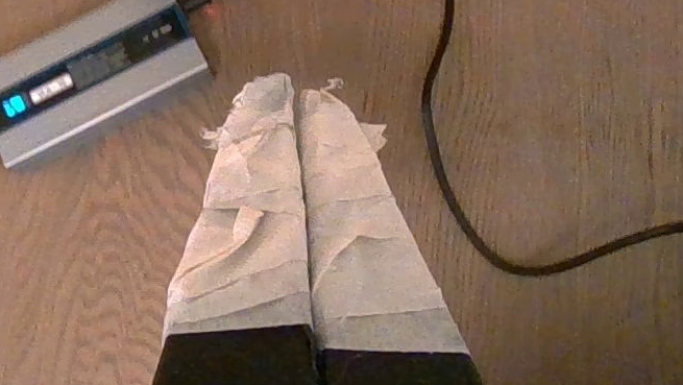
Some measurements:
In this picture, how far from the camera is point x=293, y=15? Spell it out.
sixty-nine centimetres
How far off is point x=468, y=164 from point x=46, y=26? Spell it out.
forty-five centimetres
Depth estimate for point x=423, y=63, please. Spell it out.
seventy centimetres
